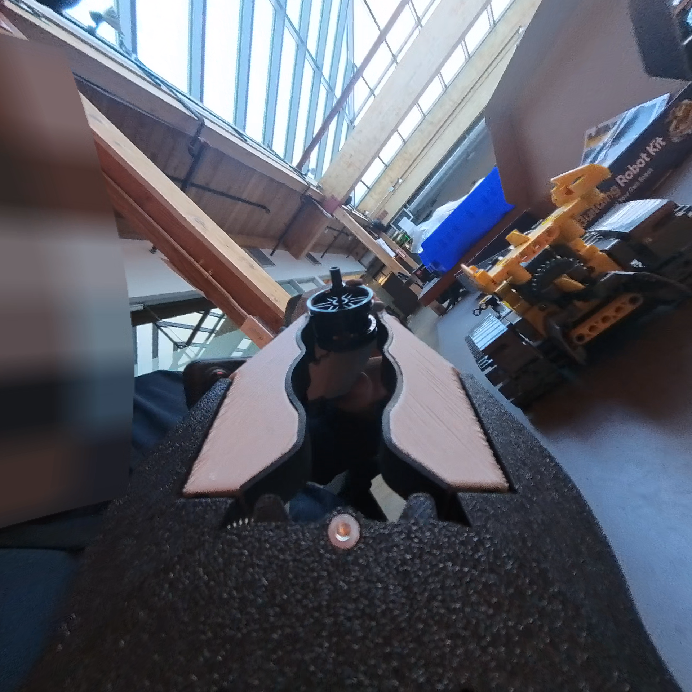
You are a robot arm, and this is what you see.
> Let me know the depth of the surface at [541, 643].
4.0 centimeters
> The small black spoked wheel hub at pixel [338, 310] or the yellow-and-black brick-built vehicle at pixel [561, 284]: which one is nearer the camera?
The small black spoked wheel hub
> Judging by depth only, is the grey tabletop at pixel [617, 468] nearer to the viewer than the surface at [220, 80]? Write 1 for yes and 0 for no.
1
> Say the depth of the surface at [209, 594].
4.4 centimeters
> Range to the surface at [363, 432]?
31.8 centimeters
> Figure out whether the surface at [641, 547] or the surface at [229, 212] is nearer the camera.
The surface at [641, 547]
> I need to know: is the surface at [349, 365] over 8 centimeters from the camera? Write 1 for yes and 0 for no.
1
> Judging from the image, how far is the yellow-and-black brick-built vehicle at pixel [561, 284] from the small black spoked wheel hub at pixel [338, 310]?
14.3 centimeters
